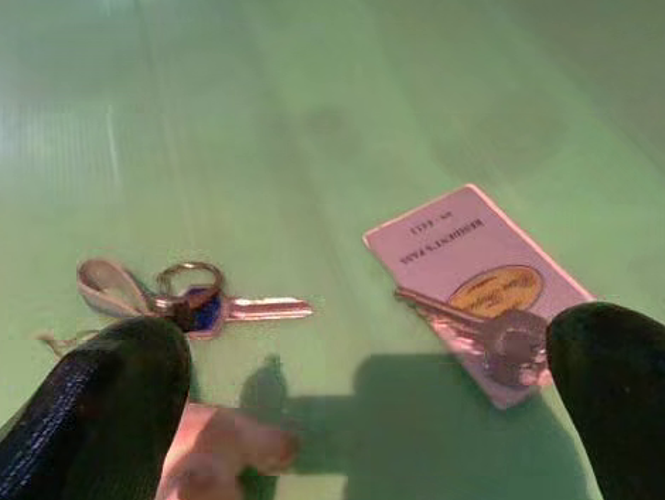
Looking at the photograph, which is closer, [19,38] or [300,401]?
[300,401]

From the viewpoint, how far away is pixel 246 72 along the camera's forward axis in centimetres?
28.1

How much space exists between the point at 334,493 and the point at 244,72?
0.20 m

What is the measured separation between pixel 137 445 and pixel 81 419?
1.4 cm

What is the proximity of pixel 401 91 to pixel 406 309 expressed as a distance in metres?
0.11

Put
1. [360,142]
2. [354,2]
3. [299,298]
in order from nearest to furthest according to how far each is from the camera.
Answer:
[299,298], [360,142], [354,2]

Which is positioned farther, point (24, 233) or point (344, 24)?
point (344, 24)

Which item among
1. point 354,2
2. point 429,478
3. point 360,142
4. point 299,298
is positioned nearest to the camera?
point 429,478

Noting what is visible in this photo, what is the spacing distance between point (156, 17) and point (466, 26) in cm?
16.4

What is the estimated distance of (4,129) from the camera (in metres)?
0.28

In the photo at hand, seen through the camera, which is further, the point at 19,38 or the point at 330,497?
the point at 19,38

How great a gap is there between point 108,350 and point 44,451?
1.9 centimetres

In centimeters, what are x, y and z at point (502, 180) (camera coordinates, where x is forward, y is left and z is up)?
(22.7, -6.6, 2.7)

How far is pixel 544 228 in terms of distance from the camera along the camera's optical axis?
0.21 meters

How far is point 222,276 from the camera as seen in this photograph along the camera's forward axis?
0.21m

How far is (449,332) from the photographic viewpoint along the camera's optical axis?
190mm

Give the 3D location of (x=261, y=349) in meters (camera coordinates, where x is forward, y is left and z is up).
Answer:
(0.193, 0.024, -0.033)

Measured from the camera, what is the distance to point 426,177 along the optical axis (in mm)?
231

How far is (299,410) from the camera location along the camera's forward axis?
0.18 meters

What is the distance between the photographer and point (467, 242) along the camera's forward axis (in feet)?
0.69

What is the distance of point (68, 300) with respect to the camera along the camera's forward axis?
214 millimetres

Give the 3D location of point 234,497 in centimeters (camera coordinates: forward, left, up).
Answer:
(14.9, 2.6, -6.5)
